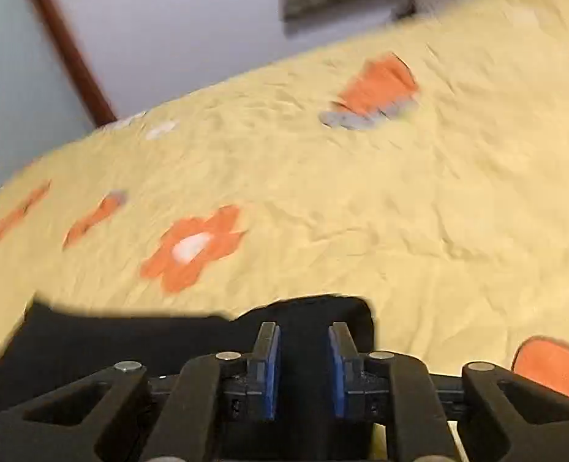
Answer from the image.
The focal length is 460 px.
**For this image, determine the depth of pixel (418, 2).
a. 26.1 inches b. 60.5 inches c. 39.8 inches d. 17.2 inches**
c

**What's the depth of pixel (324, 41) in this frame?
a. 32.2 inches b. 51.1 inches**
b

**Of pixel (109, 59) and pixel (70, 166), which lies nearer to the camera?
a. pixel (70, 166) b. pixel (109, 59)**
a

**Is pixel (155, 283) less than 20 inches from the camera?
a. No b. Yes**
b

